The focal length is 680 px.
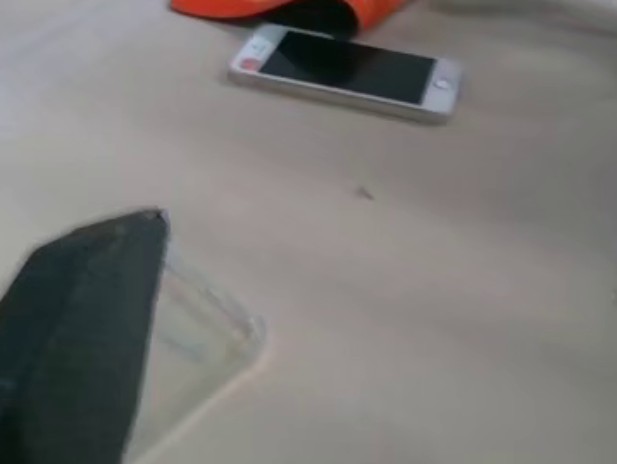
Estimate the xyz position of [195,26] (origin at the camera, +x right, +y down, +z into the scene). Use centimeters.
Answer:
(-6.4, -11.7, 38.6)

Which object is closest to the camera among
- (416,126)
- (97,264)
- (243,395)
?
(97,264)

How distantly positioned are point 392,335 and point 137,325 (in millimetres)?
150

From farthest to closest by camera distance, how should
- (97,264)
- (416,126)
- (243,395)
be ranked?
(416,126)
(243,395)
(97,264)

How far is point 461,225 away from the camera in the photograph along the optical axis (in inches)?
10.79

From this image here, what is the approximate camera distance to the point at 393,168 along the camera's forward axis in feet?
0.99

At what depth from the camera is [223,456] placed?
0.648ft

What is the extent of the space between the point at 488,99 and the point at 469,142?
0.132 ft

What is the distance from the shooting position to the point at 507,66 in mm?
364

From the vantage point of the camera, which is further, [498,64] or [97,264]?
[498,64]

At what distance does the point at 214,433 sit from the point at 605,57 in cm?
29.9

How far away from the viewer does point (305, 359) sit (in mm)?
222

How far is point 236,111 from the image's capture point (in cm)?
33.1

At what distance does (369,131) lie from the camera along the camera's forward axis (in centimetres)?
32.3

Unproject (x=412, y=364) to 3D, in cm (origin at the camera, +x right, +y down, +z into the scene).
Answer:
(3.4, 4.3, 22.1)

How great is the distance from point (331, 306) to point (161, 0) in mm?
251

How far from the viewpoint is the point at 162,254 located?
10.3cm

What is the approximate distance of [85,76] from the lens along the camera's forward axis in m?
0.34

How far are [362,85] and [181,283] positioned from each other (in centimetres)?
14.9

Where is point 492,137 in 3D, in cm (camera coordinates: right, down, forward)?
(8.7, -4.5, 31.9)

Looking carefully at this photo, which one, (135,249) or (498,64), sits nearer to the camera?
(135,249)

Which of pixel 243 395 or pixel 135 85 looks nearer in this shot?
pixel 243 395
